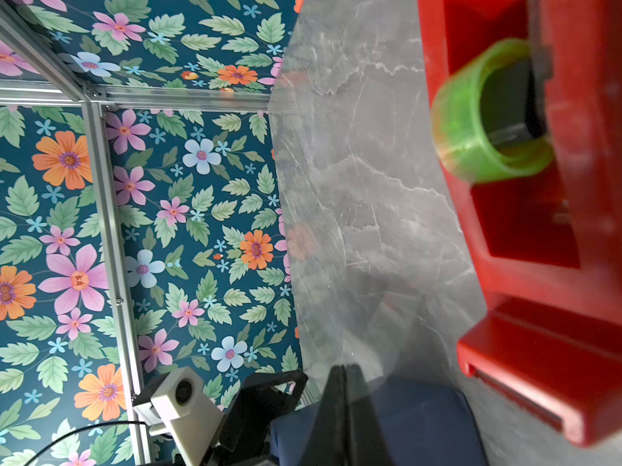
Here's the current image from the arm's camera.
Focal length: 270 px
camera-to-point at (335, 22) minus camera-to-point at (371, 417) in meters? Approx. 0.229 m.
What is the direct line distance between the point at (79, 251) and the point at (29, 187) in meters? Approx. 0.154 m.
is the point at (29, 187) further away than 0.3 m from cam Yes.
Find the distance between the point at (79, 251) and the camera. Report lengths in meters. Approx. 0.681 m.
Looking at this photo, is the point at (361, 45) or the point at (154, 155) farther from where the picture was taken? The point at (154, 155).
How much distance separates the camera from the point at (272, 283) in meters? Approx. 0.815 m.
Can you estimate how far the point at (361, 45) is from the point at (335, 22) in meters? Approx. 0.075 m.
In the actual world, the point at (272, 283) is how far from the point at (154, 155) in meters? Approx. 0.439 m.
